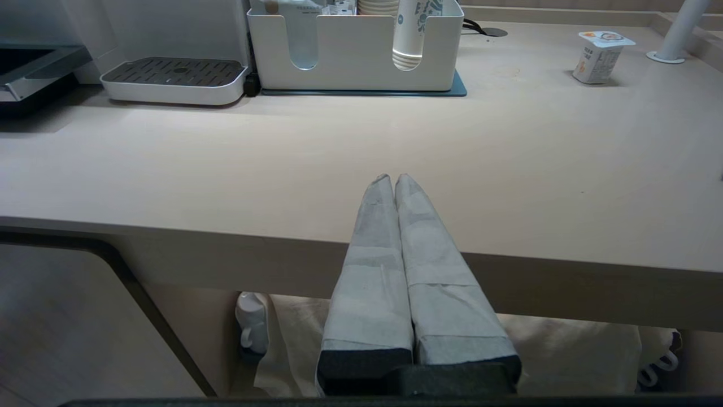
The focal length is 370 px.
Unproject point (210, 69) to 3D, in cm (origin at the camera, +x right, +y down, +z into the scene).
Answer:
(-21.9, -20.4, 53.4)

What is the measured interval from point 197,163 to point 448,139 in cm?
29.5

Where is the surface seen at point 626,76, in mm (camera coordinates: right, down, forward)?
(437, -218, 596)

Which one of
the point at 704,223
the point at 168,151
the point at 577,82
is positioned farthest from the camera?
the point at 577,82

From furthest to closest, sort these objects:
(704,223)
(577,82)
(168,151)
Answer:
(577,82)
(168,151)
(704,223)

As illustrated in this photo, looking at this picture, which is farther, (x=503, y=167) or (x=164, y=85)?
(x=164, y=85)

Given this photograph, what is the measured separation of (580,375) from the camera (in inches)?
24.46

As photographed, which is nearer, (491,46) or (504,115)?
(504,115)

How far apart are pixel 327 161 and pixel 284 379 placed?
1.597 feet

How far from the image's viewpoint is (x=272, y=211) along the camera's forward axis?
351 mm

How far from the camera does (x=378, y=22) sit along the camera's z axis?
0.473m

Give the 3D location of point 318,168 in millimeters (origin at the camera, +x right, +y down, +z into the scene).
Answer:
(-47, -44, 403)

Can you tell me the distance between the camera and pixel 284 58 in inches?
19.86

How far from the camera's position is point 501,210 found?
0.355 metres

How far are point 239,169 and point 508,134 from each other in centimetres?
32.7

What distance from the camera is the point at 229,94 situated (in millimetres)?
498

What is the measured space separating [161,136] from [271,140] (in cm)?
13.9

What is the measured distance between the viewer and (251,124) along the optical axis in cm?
47.3

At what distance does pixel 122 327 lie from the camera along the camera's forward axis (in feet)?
1.551

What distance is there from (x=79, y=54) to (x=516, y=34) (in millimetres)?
765

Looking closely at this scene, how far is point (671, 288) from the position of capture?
317 millimetres

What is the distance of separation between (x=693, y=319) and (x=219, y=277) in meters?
0.472

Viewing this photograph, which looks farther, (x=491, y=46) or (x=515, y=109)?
(x=491, y=46)
